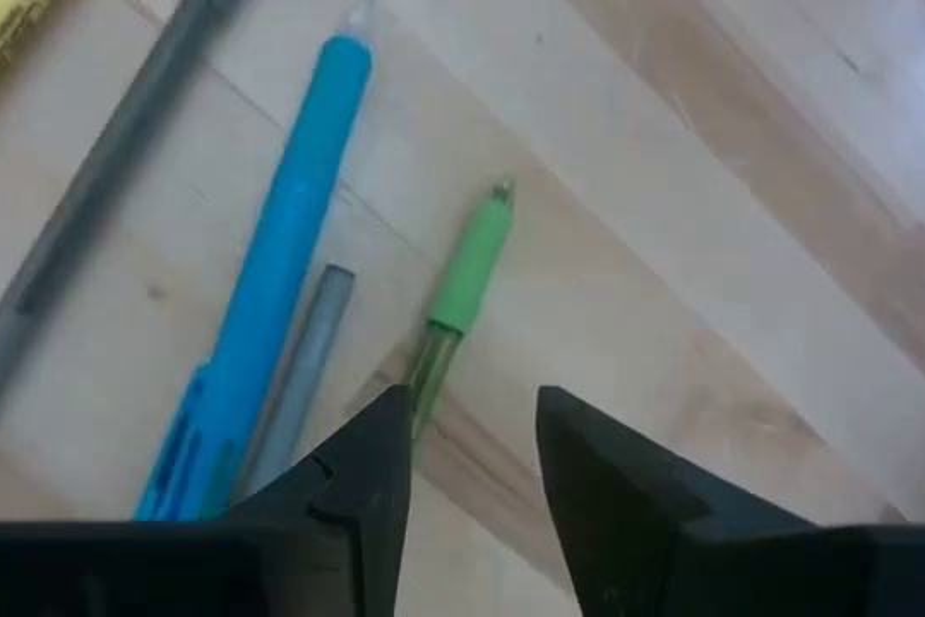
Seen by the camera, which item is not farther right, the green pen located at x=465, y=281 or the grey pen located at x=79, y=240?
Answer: the grey pen
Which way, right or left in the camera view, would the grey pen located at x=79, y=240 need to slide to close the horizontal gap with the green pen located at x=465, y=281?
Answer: right
